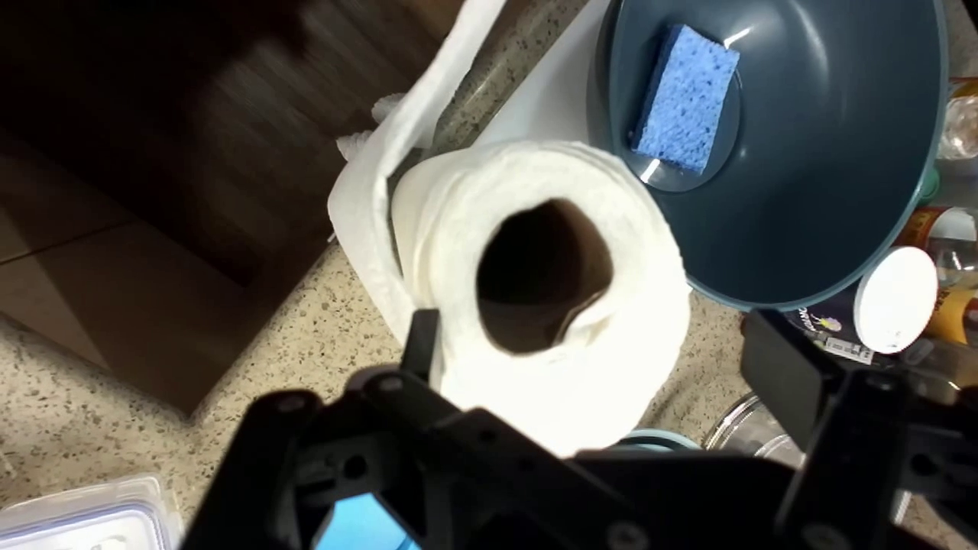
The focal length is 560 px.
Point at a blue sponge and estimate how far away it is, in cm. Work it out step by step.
Position in the image: (674, 134)
Edge pixels: (665, 161), (705, 39)
Span in the image = sqrt((705 - 665)**2 + (161 - 39)**2) = 128 px
Real span ~ 10.2 cm
Depth = focal length * real span / span in the image = 560 * 10.2 / 128 = 44.6 cm
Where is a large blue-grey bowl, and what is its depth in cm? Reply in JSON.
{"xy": [792, 211], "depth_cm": 47.3}
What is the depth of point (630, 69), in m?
0.453
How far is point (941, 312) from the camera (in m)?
0.467
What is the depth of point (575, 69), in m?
0.452
